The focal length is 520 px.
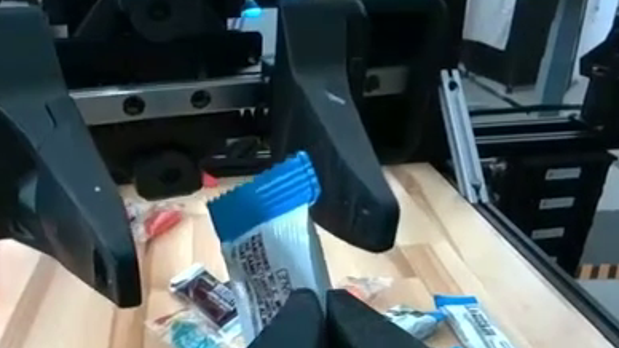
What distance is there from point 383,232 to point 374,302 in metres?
0.283

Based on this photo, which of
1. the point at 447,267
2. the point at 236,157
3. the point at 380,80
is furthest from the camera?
the point at 236,157

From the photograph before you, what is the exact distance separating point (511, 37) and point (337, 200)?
3.815 m

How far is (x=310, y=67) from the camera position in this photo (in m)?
0.142

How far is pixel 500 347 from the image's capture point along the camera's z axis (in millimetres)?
319

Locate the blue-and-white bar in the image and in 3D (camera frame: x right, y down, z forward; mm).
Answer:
(268, 240), at (-9, 15, 112)

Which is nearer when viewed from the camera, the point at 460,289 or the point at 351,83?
the point at 351,83

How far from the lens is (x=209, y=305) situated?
14.09 inches

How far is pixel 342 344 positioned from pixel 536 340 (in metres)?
0.305

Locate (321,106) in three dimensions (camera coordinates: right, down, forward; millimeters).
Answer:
(3, -16, 128)

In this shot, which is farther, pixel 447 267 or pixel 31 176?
pixel 447 267

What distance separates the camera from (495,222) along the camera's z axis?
0.489m

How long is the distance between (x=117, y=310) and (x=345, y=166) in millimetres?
307

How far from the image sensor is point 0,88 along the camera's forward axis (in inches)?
4.37

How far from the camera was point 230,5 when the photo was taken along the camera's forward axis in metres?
0.168

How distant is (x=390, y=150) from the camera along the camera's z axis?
19.9 centimetres

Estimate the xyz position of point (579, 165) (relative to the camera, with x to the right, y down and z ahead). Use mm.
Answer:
(328, -9, 653)

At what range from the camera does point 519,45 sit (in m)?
3.498
